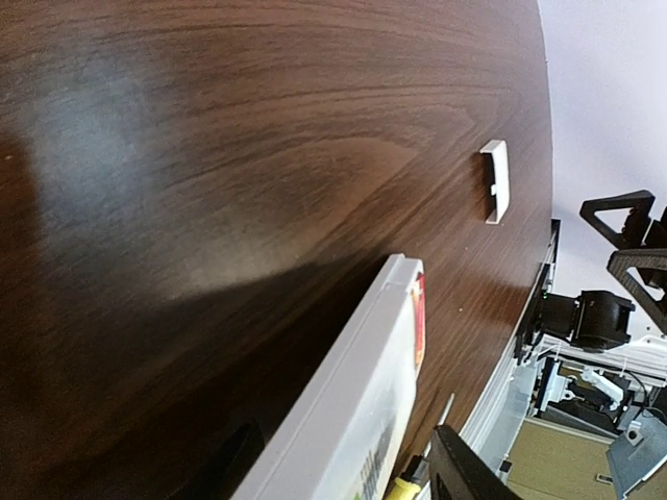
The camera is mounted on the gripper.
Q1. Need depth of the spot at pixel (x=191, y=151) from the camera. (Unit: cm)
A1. ~7.5cm

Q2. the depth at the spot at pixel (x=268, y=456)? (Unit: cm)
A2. ~6.1cm

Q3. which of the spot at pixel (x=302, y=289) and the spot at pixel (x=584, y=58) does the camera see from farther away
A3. the spot at pixel (x=584, y=58)

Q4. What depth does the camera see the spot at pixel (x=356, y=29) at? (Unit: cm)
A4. ~11.0cm

